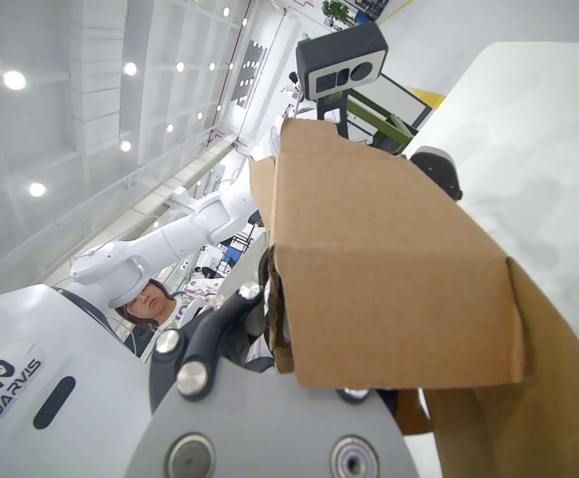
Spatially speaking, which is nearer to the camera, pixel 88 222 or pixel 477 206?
pixel 477 206

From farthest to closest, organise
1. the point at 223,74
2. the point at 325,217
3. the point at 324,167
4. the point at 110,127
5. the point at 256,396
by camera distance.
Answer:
the point at 223,74
the point at 110,127
the point at 324,167
the point at 325,217
the point at 256,396

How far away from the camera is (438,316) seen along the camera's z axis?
0.061 m

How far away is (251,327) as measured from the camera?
3.18 inches

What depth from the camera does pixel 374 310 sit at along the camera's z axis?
6.1cm

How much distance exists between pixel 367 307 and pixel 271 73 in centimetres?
616.7

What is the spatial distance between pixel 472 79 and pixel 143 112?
17.556ft

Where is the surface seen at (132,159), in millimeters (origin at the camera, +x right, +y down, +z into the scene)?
(-3331, -1416, 4404)

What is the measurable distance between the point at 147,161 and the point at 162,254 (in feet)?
17.645

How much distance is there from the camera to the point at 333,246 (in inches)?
2.71

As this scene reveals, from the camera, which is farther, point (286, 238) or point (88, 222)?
point (88, 222)

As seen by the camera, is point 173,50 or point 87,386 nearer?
point 87,386

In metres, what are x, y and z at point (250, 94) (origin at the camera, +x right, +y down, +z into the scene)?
(-0.997, -3.410, 5.486)

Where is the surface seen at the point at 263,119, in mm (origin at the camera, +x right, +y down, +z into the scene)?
(-625, -2680, 5382)

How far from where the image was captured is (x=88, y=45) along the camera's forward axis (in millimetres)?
2853

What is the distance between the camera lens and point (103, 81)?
130.16 inches

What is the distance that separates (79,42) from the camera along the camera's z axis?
273.4cm

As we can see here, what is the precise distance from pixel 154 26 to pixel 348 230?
5403mm

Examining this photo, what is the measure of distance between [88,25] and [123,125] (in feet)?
5.669

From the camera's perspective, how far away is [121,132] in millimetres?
4159

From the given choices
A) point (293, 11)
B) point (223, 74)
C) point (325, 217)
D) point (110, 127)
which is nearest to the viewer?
point (325, 217)

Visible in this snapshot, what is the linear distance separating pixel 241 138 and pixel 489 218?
6.114 meters

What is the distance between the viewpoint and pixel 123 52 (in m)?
3.540
